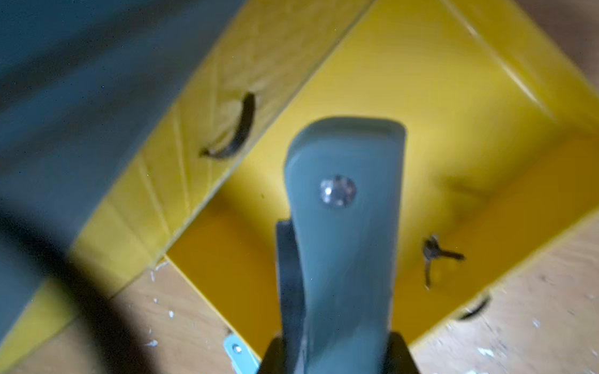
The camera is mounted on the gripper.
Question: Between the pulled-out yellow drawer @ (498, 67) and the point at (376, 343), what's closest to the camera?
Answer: point at (376, 343)

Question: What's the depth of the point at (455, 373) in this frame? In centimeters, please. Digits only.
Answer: 22.6

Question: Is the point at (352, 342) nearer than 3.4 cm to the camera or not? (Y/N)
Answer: N

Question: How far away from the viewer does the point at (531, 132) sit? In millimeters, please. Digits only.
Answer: 182

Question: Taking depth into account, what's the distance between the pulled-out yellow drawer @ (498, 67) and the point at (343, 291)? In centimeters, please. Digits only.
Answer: 16.0

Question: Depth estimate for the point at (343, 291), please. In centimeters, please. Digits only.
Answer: 7.7

